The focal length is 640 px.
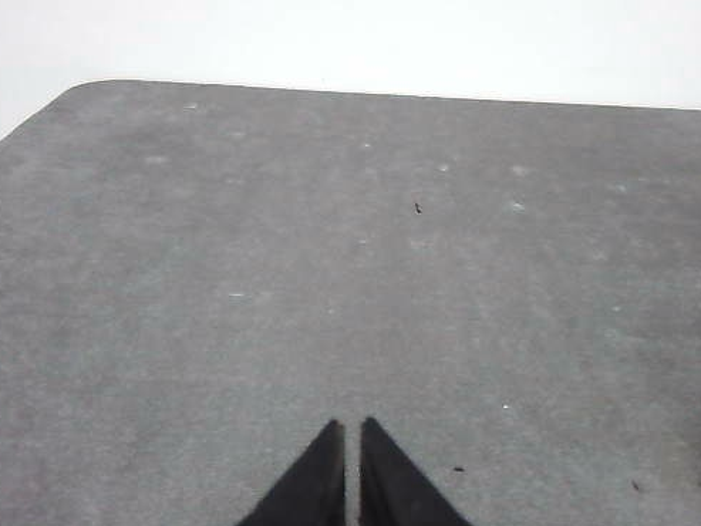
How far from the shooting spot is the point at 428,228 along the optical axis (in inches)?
17.79

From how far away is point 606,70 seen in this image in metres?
0.697

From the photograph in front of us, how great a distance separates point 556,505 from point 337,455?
18.3 cm

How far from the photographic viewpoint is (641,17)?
2.196 ft

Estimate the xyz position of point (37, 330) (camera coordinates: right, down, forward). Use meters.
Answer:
(-0.161, 0.035, 0.333)

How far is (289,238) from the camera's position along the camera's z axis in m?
0.430

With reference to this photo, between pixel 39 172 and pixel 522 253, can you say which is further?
pixel 39 172

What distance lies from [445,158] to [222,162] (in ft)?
0.625

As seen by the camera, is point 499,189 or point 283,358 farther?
point 499,189

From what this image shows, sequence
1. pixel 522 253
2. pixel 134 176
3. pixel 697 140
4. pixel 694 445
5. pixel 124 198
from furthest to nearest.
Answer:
pixel 697 140
pixel 134 176
pixel 124 198
pixel 522 253
pixel 694 445

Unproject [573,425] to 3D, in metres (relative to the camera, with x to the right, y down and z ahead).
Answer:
(0.102, 0.074, 0.293)

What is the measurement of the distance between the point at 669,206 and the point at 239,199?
0.329 metres

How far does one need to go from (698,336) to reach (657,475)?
119mm

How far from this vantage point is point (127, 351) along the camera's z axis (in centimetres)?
32.2

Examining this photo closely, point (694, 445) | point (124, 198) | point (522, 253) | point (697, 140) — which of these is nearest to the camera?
point (694, 445)

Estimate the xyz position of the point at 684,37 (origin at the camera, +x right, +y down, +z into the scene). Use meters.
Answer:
(0.346, -0.234, 0.679)

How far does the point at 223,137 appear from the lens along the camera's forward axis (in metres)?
0.581

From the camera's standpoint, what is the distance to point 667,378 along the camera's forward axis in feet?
1.064

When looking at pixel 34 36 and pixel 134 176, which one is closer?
pixel 134 176

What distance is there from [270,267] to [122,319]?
0.093 meters

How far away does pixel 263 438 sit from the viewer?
27.7 centimetres

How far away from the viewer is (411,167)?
1.786 feet

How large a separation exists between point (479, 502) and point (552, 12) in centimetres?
56.2
